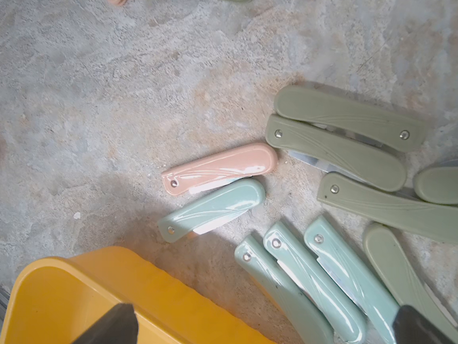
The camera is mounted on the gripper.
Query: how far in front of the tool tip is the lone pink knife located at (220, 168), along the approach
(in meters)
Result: 0.124
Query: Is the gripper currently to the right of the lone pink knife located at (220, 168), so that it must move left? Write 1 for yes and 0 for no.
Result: 1
